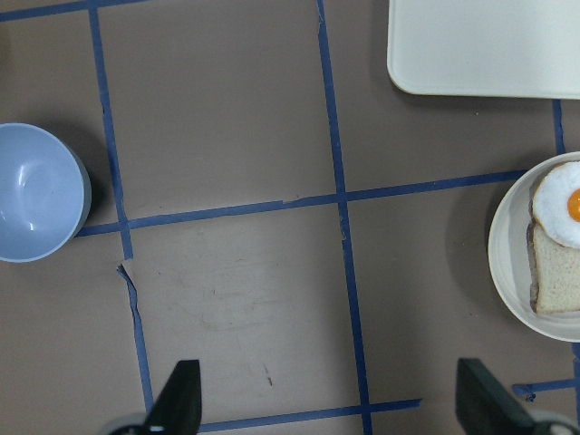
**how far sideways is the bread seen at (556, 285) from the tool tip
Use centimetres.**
Roughly 26.3 centimetres to the right for the bread seen at (556, 285).

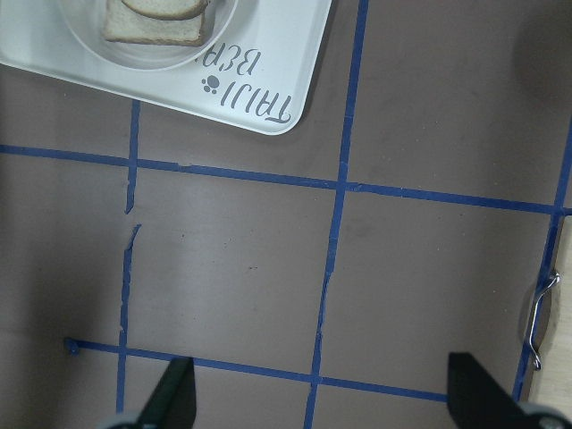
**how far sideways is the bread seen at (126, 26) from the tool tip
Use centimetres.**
Roughly 18.7 centimetres to the left for the bread seen at (126, 26).

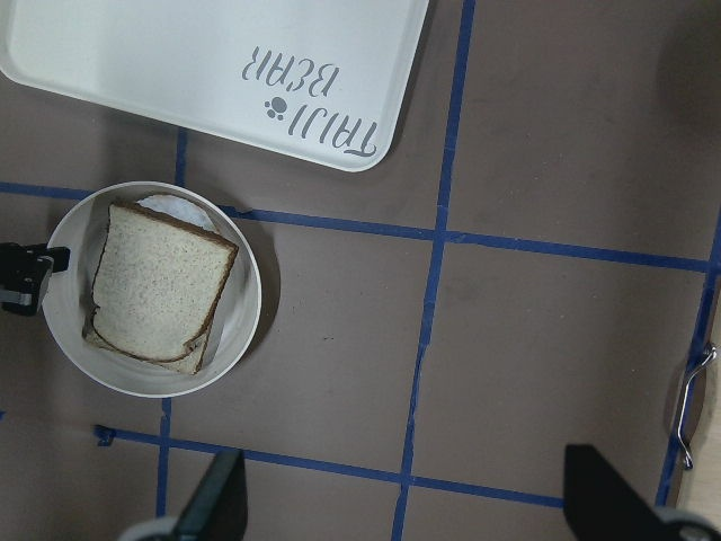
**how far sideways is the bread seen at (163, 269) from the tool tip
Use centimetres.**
Roughly 18.9 centimetres to the left for the bread seen at (163, 269).

